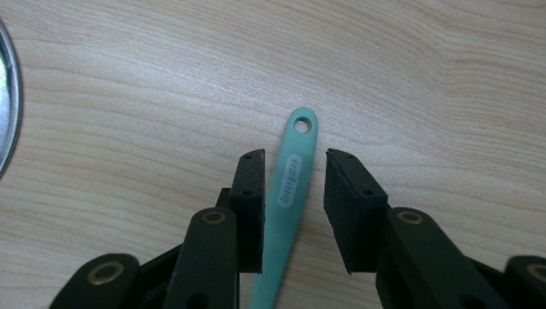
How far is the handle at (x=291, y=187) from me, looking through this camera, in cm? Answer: 13.3 centimetres
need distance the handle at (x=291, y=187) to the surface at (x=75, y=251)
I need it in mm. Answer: 113 millimetres
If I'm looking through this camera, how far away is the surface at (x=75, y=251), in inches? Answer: 5.5 inches
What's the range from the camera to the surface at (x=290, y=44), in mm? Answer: 137 millimetres
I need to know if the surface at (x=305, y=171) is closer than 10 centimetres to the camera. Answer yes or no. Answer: no
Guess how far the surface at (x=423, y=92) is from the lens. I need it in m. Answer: 0.136 metres
